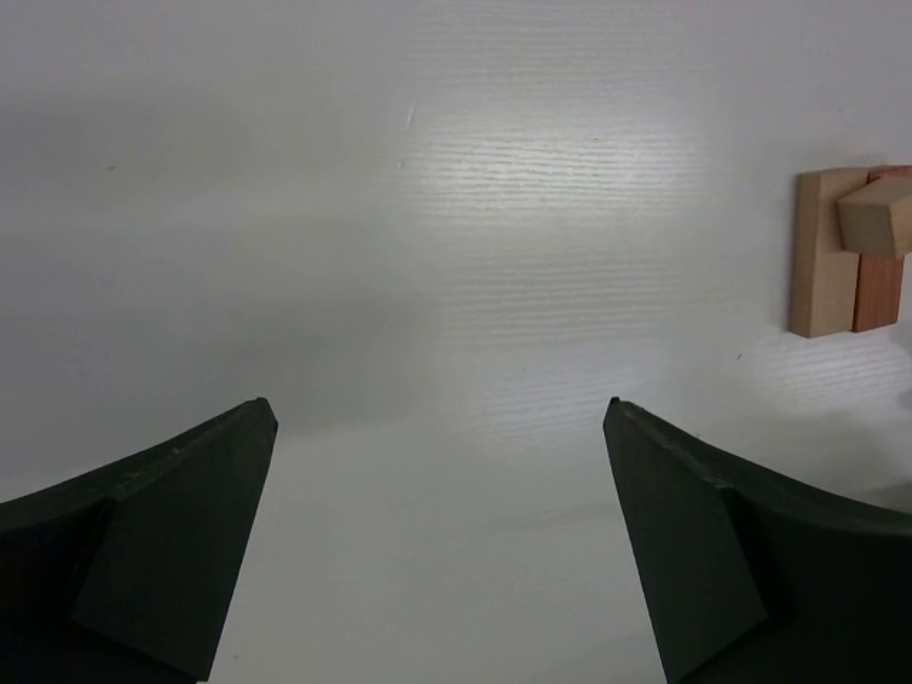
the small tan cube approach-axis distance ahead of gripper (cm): 13.9
